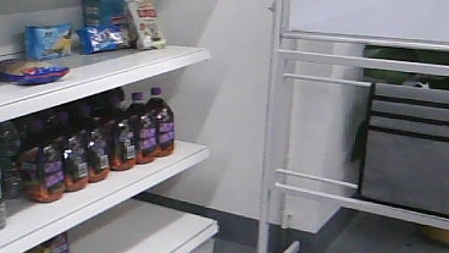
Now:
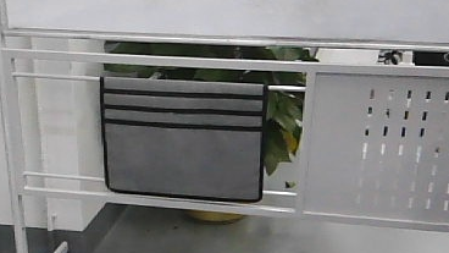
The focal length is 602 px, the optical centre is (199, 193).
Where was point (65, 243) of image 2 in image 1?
[297, 243]
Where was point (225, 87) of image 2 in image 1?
out of view
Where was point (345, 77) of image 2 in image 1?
out of view
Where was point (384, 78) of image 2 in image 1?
out of view
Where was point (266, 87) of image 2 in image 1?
out of view
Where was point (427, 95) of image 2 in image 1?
out of view
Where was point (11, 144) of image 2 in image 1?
[271, 141]
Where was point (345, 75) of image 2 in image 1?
out of view
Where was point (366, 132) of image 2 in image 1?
out of view
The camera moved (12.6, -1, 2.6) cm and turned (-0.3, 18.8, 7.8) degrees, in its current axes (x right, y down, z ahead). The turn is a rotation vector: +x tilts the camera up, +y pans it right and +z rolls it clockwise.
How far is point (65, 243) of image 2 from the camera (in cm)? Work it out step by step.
In image 1: (297, 243)
Lens distortion: small
Without the rotation = (297, 243) rotated by (0.3, -18.8, -7.8) degrees = (104, 240)
Disparity in x = 104 - 65 = 39 px
Pixels from centre = 104 - 199 = -95 px
Depth = (focal length * move right - pixels from centre * move ahead) / disparity = (602 * 12.6 - (-95) * 2.6) / 39 = (7585.2 - (-247)) / 39 = 7832.2 / 39 = 200.8 cm
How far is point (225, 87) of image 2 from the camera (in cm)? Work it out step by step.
In image 1: out of view, so can't triangulate
Depth by eye ~ 136.9 cm
